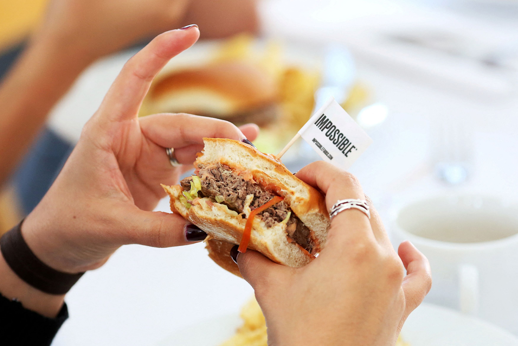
**So how far away from us is the burger seen at (x=250, y=205) in this picture?**
About 314 mm.

**which is deeper the burger patty seen at (x=239, y=194) or the spot at (x=374, y=272)**
The burger patty seen at (x=239, y=194).

**What distance is the brioche bun seen at (x=235, y=222) from the camera at?**
About 308 mm.

**Checking: how far is the spot at (x=68, y=229) from my camera right now?**
About 345 mm.

**What distance is there between the spot at (x=90, y=243) and the burger seen at (x=250, y=205)?**
About 105 mm.

**I want to know how far the spot at (x=90, y=243) is from the camera.**
About 348 mm.

